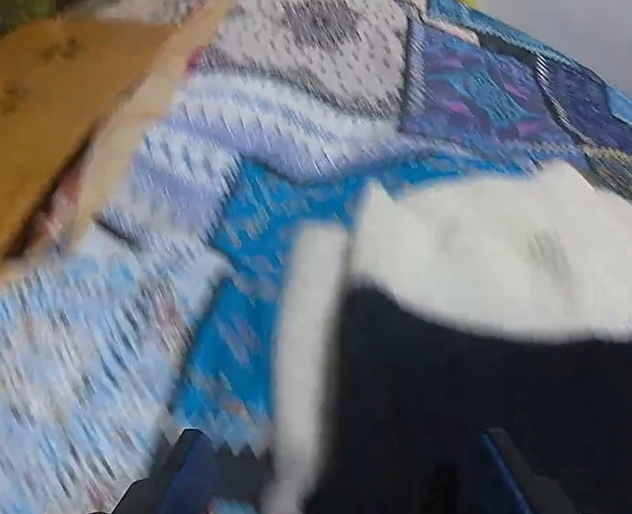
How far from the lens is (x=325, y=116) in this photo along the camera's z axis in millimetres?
418

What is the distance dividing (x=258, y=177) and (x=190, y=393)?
20.3 cm

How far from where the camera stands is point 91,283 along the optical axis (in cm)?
22.0

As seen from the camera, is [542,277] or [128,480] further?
[542,277]

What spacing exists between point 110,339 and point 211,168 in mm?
179

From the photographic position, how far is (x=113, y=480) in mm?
169

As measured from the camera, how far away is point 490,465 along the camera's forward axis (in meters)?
0.090

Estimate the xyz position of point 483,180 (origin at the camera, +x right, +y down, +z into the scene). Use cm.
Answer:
(10.5, -5.1, 26.2)

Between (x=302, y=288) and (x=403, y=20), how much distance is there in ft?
1.494

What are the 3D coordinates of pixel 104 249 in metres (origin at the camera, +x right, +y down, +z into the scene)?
(-0.143, -0.009, 0.273)

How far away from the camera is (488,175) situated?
275mm

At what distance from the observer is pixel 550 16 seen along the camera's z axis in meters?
1.084

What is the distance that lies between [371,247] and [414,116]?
257mm

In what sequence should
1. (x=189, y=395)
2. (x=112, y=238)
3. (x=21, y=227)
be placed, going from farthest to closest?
(x=21, y=227)
(x=112, y=238)
(x=189, y=395)

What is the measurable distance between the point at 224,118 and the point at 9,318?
24.7cm

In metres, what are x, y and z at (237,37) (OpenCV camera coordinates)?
(-0.089, -0.247, 0.443)

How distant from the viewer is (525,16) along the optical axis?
1109 mm

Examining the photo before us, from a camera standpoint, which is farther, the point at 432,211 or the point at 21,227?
the point at 21,227

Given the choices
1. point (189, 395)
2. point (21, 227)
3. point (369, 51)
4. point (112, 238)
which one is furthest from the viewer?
point (369, 51)

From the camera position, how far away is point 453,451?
14.3cm

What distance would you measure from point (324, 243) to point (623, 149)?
507 millimetres

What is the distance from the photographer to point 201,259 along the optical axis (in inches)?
10.60

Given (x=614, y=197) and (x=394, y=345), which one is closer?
(x=394, y=345)
